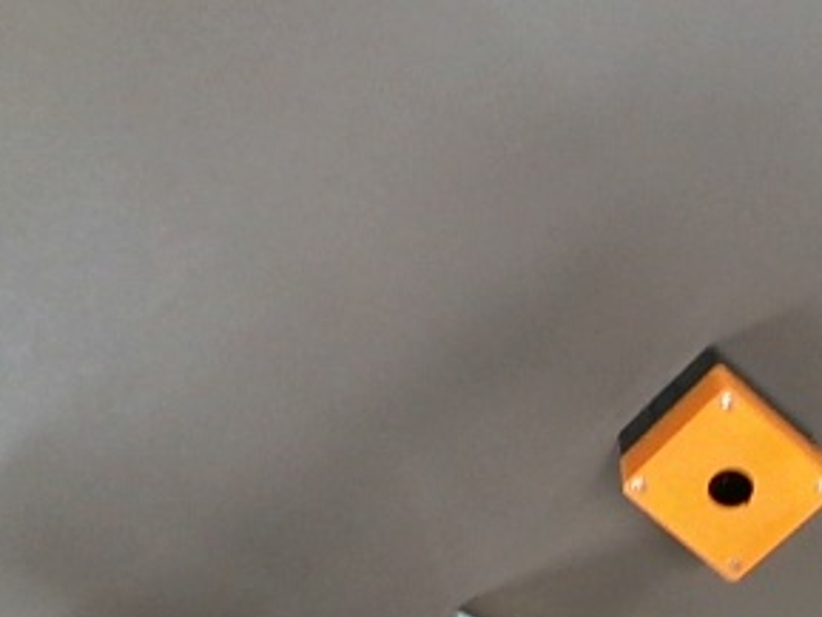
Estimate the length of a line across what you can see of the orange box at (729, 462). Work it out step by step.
Physical size ≈ 7.8 cm
Opposite edges: (666, 526), (780, 412)
Apparent size = √((780 - 666)² + (526 - 412)²) = 161 px
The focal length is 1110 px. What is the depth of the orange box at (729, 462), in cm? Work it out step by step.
Depth = focal length · physical size / apparent size = 1110 · 7.8 / 161 = 53.8 cm
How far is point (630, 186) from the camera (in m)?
0.536
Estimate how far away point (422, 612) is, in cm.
63.4
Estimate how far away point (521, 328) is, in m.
0.567
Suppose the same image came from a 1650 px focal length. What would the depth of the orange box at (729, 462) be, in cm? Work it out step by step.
Depth = focal length · physical size / apparent size = 1650 · 7.8 / 161 = 79.9 cm
